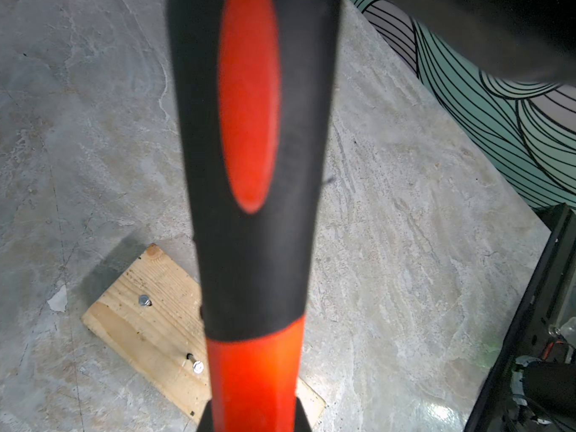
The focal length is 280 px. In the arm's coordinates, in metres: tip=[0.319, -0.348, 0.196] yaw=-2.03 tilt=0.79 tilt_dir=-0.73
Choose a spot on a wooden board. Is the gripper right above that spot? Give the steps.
Wooden board: at (156, 333)
Where the gripper would land: (208, 368)
Offset right in the picture ≈ -0.043 m
Offset up in the picture ≈ 0.026 m
Picture right, in the arm's axes = (cos(yaw), sin(yaw)) = (cos(-2.03), sin(-2.03)) = (-0.443, -0.896)
Picture up, in the arm's axes = (-sin(yaw), cos(yaw)) = (0.896, -0.443)
Move = offset right × picture right + offset up × picture up = -0.043 × (-0.443, -0.896) + 0.026 × (0.896, -0.443) = (0.042, 0.027) m
New position = tip + move = (0.319, -0.348) + (0.042, 0.027) = (0.361, -0.321) m
Length of the move = √(0.042² + 0.027²) = 0.050 m
Lined up (within 0.02 m)? 0.050 ≥ 0.02, so no
